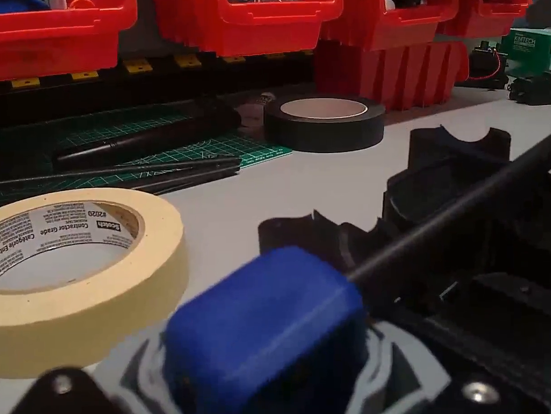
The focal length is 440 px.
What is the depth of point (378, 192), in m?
0.29
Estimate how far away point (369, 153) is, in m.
0.36
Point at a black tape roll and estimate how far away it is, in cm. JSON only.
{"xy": [322, 123], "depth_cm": 35.1}
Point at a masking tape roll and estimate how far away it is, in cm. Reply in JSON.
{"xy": [25, 295], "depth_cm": 15.0}
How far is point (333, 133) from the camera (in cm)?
35.4
